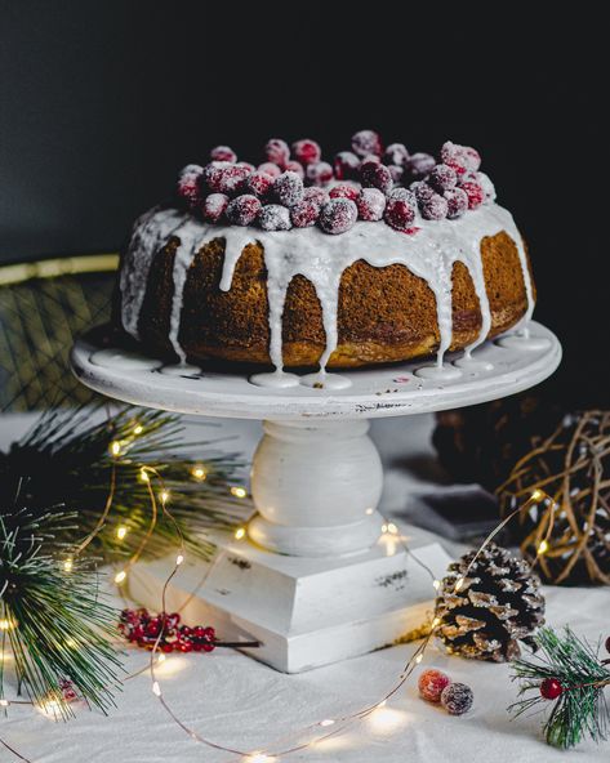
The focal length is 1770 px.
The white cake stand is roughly 0.272 metres across.
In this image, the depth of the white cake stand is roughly 1.067 metres.
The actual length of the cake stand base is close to 0.178 metres.
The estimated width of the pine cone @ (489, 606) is 0.061 metres.
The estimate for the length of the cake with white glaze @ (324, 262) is 0.233 metres.
